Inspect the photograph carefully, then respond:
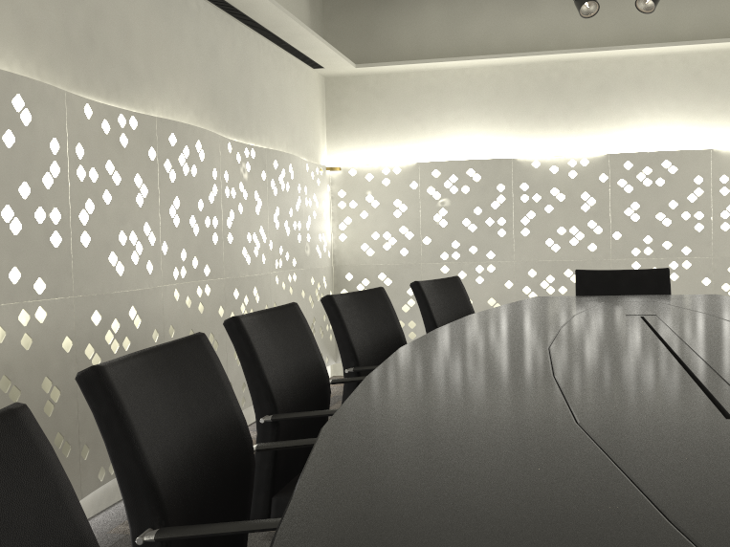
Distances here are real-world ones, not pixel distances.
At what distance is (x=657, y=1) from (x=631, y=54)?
1.58 metres

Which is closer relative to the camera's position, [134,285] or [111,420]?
[111,420]

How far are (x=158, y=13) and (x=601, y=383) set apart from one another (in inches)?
105

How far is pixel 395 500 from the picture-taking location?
2.71 ft

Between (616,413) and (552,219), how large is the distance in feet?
13.8

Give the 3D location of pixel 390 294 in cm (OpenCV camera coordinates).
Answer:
(17, 13, 553)

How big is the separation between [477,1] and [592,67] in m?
0.86

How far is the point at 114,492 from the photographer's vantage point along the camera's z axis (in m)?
3.06

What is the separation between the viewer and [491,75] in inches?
215

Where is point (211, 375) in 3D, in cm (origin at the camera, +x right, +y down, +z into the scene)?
(-26, 17, 147)

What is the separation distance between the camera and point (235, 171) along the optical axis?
13.4 ft

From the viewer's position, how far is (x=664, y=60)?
5200 mm

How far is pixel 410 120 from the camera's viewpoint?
560 centimetres

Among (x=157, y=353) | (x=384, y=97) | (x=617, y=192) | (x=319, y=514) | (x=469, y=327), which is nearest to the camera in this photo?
(x=319, y=514)

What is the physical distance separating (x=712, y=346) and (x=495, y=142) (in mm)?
3768

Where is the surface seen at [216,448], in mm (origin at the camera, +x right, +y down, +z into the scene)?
(-242, 285, 1400)

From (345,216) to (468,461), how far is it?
467 centimetres

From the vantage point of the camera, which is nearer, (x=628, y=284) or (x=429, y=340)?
(x=429, y=340)

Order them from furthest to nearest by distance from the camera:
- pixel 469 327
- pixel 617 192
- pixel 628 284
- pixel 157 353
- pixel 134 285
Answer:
pixel 617 192
pixel 628 284
pixel 134 285
pixel 469 327
pixel 157 353

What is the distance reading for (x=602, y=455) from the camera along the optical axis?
0.96 metres

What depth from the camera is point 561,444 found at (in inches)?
40.2

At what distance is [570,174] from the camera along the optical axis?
5.36 meters

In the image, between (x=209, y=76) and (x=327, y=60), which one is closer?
(x=209, y=76)
